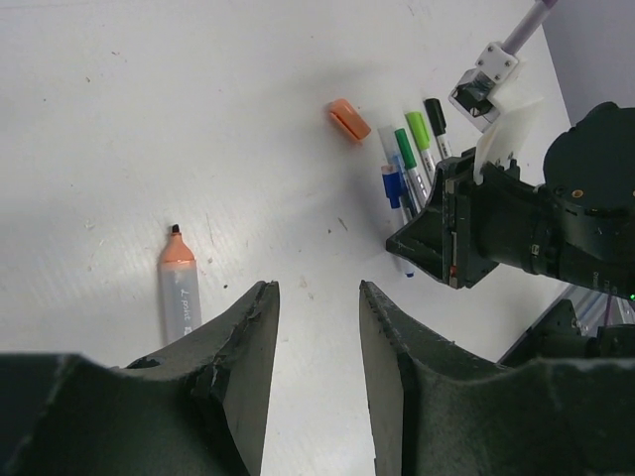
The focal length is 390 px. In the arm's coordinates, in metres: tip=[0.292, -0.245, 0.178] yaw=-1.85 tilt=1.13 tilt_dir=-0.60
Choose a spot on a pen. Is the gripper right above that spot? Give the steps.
Pen: pixel (180, 280)
Spot straight below the gripper: (202, 294)
Error right in the image ≈ -0.017 m
Error up in the image ≈ 0.009 m
Image right, in the arm's axes = (cos(yaw), sin(yaw)) = (cos(-1.85), sin(-1.85)) = (-0.276, -0.961)
Image up, in the arm's axes = (-sin(yaw), cos(yaw)) = (0.961, -0.276)
Move = error right × image right + error up × image up = -0.017 × (-0.276, -0.961) + 0.009 × (0.961, -0.276) = (0.013, 0.014) m
New position = tip + move = (0.292, -0.245) + (0.013, 0.014) = (0.305, -0.231) m
Length of the move = √(0.013² + 0.014²) = 0.019 m
Lined up (within 0.02 m)? 0.019 < 0.02, so yes
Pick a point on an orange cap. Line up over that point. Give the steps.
Orange cap: pixel (342, 113)
Spot straight below the gripper: (202, 294)
Error right in the image ≈ 0.111 m
Error up in the image ≈ 0.161 m
Image right, in the arm's axes = (cos(yaw), sin(yaw)) = (cos(-1.85), sin(-1.85)) = (-0.276, -0.961)
Image up, in the arm's axes = (-sin(yaw), cos(yaw)) = (0.961, -0.276)
Move = error right × image right + error up × image up = 0.111 × (-0.276, -0.961) + 0.161 × (0.961, -0.276) = (0.124, -0.151) m
New position = tip + move = (0.292, -0.245) + (0.124, -0.151) = (0.416, -0.396) m
Length of the move = √(0.124² + (-0.151)²) = 0.195 m
Already lined up (within 0.02 m)? 0.195 ≥ 0.02, so no
